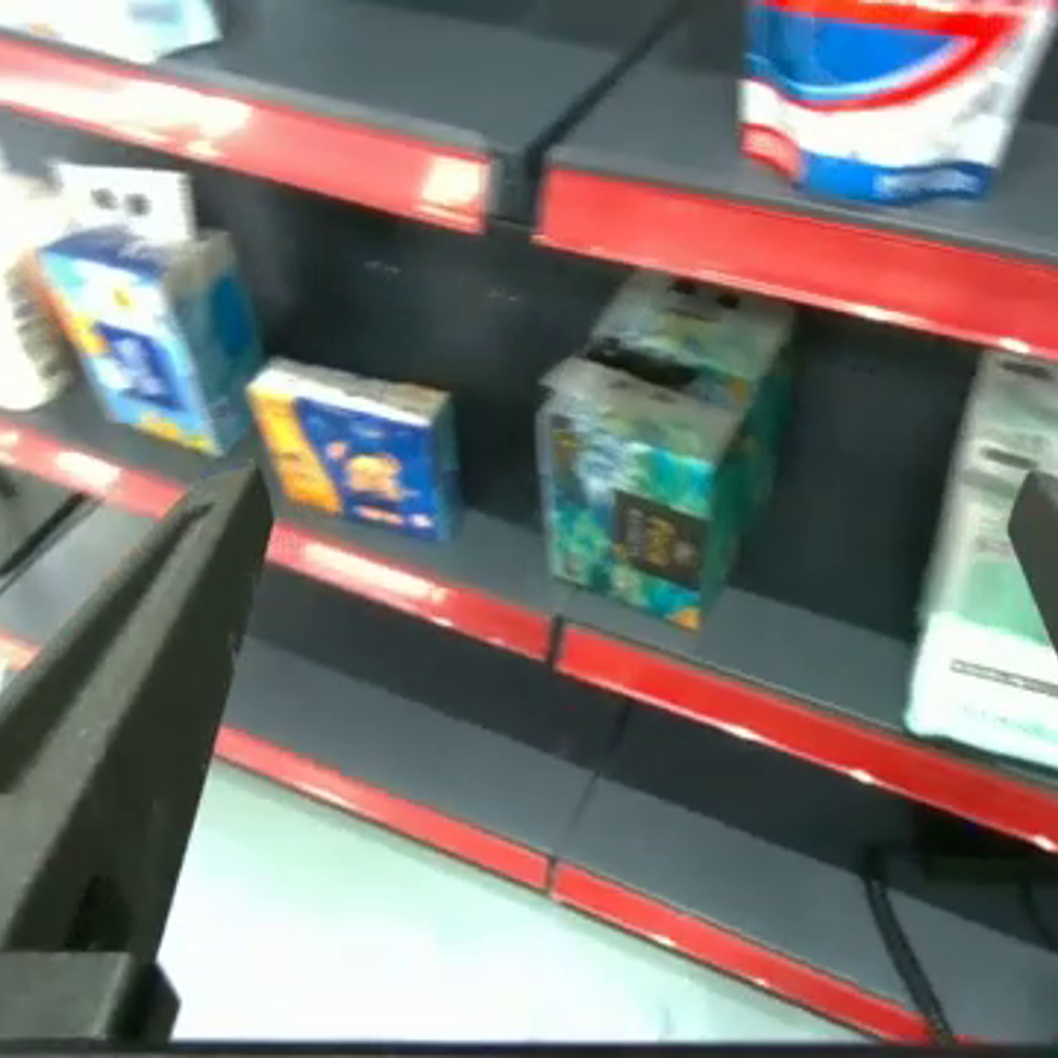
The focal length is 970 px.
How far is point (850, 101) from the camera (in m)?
0.43
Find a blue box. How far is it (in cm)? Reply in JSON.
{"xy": [130, 318], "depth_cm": 80.5}
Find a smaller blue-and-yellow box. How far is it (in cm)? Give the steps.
Location: (351, 451)
Opposite edges: (262, 432), (456, 469)
Span in the image = sqrt((456 - 262)^2 + (469 - 432)^2) = 197 px
Physical span: about 16.3 cm
Depth = focal length * physical span / span in the image = 970 * 16.3 / 197 = 80.3 cm
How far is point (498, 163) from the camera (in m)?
0.49
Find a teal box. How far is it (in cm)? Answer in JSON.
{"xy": [659, 451], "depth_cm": 64.2}
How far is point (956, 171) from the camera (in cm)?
45.2
